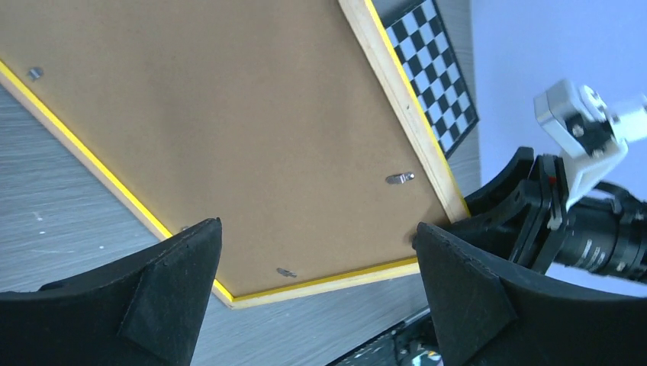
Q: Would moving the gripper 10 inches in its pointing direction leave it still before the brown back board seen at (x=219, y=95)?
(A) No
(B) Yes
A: (A) No
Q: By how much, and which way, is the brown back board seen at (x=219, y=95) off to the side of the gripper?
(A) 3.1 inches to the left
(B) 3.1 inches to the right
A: (A) 3.1 inches to the left
